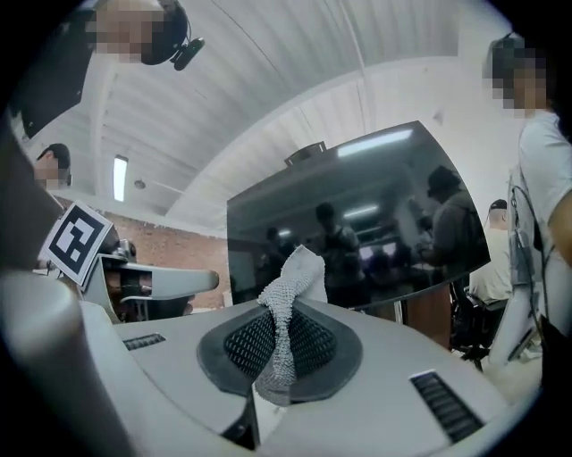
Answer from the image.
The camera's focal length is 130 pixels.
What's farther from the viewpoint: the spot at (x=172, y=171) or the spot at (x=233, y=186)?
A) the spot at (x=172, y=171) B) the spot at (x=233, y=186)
B
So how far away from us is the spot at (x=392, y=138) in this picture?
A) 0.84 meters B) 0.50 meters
B
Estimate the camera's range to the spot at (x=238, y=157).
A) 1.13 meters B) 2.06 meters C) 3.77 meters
B
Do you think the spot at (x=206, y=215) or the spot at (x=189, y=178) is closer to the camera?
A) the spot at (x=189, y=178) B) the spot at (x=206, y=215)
A
